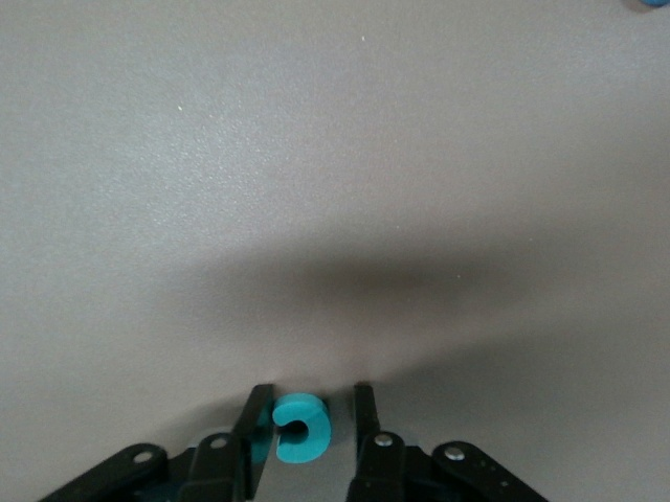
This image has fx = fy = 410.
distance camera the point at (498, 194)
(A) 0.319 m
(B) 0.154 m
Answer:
(B)
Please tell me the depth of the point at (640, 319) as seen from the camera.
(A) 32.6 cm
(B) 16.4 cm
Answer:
(B)
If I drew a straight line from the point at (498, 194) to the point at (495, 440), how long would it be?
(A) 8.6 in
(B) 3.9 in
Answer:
(B)
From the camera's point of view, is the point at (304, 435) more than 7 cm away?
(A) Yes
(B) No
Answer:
(A)
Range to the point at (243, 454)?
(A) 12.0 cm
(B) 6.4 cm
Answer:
(A)
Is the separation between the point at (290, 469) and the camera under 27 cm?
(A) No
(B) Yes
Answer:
(B)
